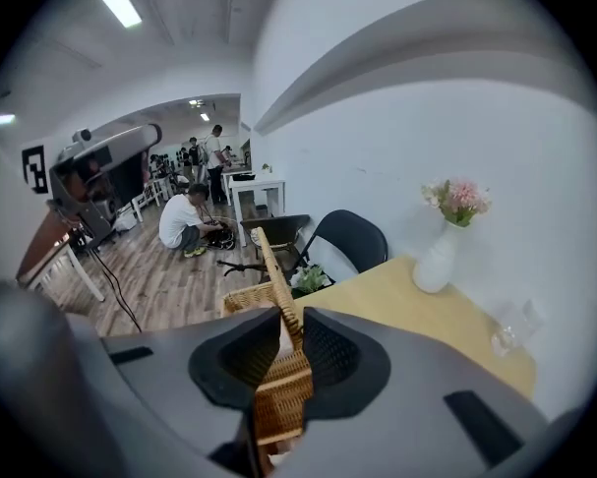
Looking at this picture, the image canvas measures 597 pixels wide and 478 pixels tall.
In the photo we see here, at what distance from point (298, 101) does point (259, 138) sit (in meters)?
1.608

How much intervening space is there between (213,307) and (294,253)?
3.097 ft

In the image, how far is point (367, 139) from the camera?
0.524 meters

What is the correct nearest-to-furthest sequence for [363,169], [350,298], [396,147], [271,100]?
[350,298] → [396,147] → [363,169] → [271,100]

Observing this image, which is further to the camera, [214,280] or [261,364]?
[214,280]

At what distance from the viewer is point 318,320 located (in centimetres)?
8.9

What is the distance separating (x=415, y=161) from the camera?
377mm

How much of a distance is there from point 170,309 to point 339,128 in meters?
1.775

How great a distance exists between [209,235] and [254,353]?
6.840 ft

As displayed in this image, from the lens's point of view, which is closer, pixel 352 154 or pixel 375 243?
pixel 375 243

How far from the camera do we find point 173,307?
97.2 centimetres

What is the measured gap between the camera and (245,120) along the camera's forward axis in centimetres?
206.7

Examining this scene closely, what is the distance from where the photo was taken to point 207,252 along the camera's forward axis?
1624 millimetres

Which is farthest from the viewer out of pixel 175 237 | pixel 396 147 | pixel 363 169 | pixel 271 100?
pixel 175 237

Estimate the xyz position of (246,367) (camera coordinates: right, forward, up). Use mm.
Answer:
(-30, 68, -75)

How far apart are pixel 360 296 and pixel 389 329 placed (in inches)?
12.64

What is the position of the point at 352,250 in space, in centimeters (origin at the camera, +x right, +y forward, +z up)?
(24.2, 64.2, -5.0)

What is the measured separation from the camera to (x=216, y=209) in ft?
9.338

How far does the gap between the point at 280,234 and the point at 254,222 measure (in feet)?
0.694

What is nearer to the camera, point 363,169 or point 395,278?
point 395,278

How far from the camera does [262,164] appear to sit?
2.387 m

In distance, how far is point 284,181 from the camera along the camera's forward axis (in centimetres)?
157.7

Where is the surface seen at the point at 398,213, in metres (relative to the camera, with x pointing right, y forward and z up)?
(0.369, 0.486, 0.092)
